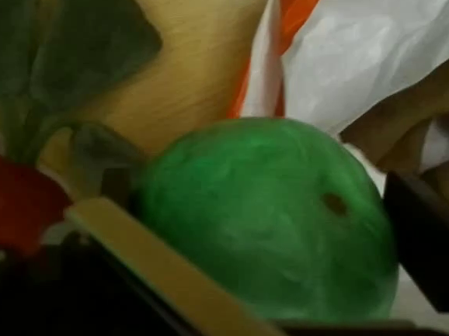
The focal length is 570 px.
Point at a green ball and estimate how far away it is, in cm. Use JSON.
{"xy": [260, 200], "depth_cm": 13.3}
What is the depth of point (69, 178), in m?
0.303
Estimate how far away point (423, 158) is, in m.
0.322
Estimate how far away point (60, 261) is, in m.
0.115
